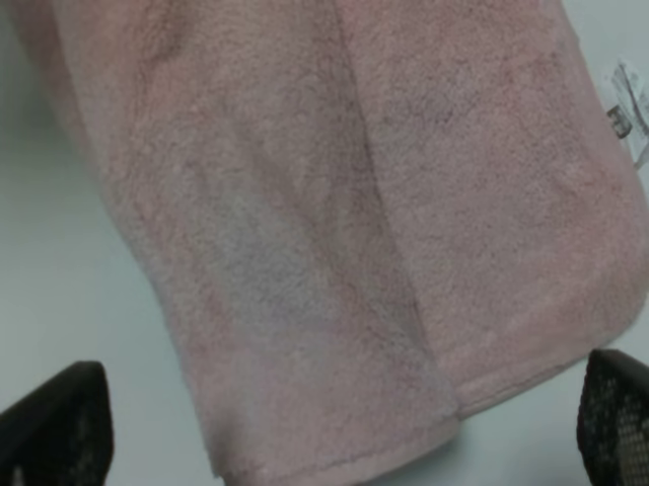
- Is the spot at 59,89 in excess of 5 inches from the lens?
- Yep.
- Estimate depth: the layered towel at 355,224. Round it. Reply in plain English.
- The depth of the layered towel at 355,224 is 8 inches.
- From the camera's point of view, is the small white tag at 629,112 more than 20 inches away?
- Nope.
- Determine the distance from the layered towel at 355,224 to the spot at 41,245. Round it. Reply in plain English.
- The distance from the layered towel at 355,224 to the spot at 41,245 is 4 inches.
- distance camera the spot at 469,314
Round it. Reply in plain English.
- In camera coordinates, the spot at 469,314 has a depth of 8 inches.
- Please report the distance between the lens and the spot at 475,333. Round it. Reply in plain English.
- In this image, the depth of the spot at 475,333 is roughly 8 inches.
